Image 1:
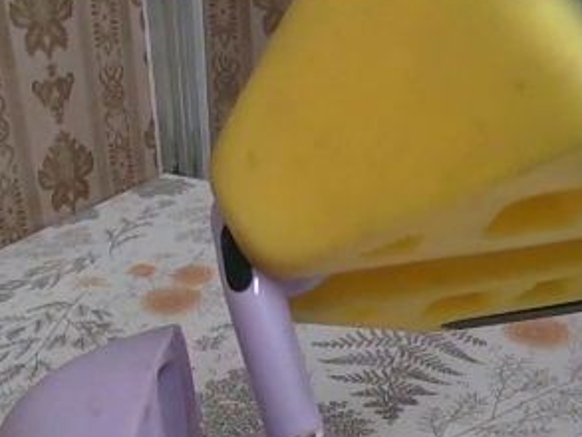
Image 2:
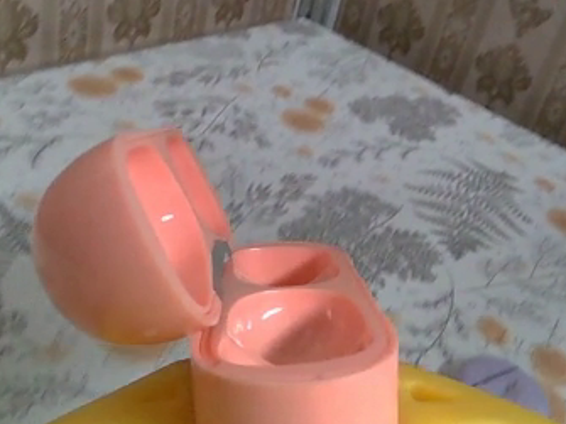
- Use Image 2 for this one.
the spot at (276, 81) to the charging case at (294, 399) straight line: 23 inches.
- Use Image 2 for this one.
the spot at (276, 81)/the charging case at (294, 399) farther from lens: The spot at (276, 81).
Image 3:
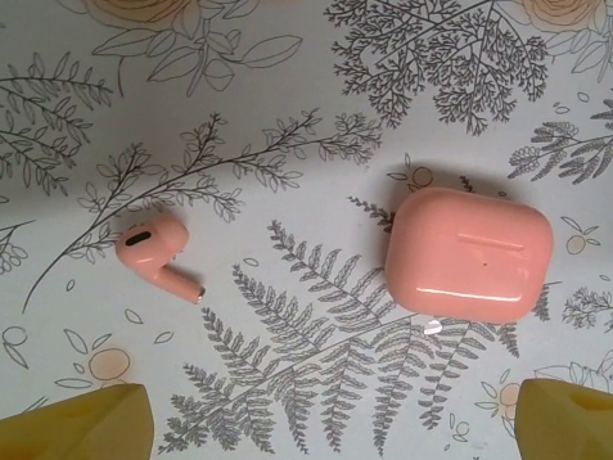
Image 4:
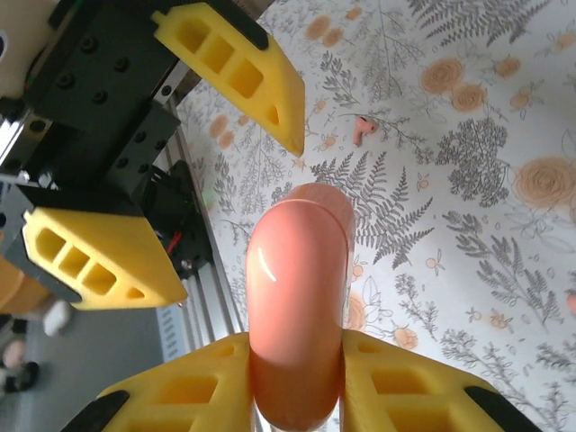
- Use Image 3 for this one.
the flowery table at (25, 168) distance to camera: 6 inches.
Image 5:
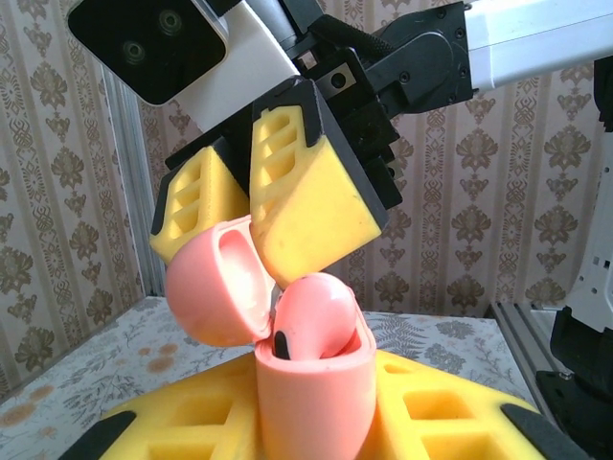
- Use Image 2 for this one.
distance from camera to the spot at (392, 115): 25 inches.
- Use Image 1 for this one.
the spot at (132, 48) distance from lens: 30 inches.
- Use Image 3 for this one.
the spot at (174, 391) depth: 7 inches.
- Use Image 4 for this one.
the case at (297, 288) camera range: 3 inches.
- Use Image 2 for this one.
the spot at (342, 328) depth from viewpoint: 3 inches.
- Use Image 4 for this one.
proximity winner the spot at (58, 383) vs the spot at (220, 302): The spot at (220, 302).
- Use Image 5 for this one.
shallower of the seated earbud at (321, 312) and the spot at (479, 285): The seated earbud at (321, 312).
